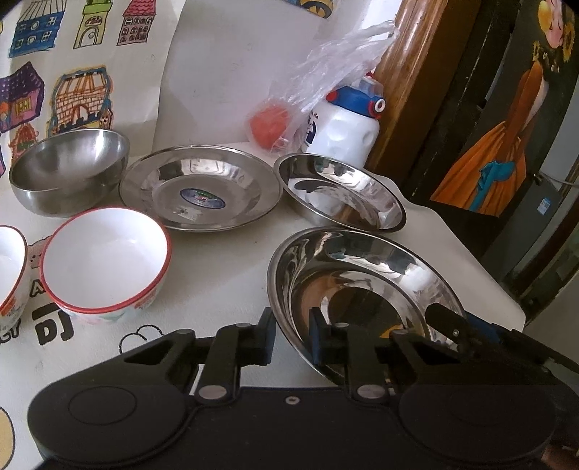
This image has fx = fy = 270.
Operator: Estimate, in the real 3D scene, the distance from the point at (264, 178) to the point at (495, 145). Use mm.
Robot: Somewhere around 808 mm.
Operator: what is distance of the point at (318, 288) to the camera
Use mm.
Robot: Its depth is about 208 mm.
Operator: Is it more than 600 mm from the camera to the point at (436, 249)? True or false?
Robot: False
